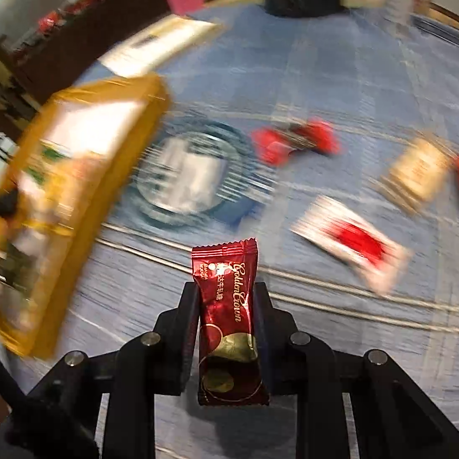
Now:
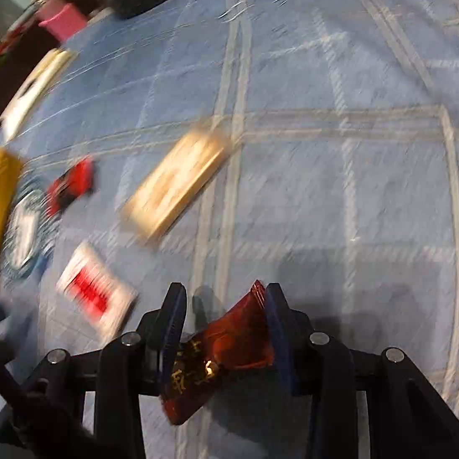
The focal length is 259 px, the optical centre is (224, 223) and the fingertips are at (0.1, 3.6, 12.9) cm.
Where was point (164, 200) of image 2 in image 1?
[423, 179]
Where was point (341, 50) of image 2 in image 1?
out of view
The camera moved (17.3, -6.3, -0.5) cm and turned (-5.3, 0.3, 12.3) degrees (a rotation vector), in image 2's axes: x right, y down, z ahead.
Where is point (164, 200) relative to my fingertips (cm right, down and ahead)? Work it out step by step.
Same point in image 1: (423, 179)
Lens distortion: too large to triangulate
Depth ≈ 15.1 cm
Right of the camera = (x - centre x) × depth / focal length = (164 - 224) × 15.1 / 259 = -3.5 cm
Down from the camera = (y - centre y) × depth / focal length = (200 - 223) × 15.1 / 259 = -1.3 cm
From the fingertips = (right, down, depth) - fingertips = (-3.5, -1.3, 15.1) - (0.1, 3.6, 12.9) = (-3.6, -4.9, 2.2) cm
Is that point where the fingertips would close? no
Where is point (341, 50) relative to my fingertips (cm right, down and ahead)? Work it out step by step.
Same point in image 1: out of view, so can't triangulate
Depth ≈ 14.6 cm
Right of the camera ≈ 8.6 cm
Down from the camera ≈ -12.8 cm
From the fingertips = (right, down, depth) - fingertips = (8.6, -12.8, 14.6) - (0.1, 3.6, 12.9) = (8.5, -16.4, 1.7) cm
Is that point where the fingertips would close? no
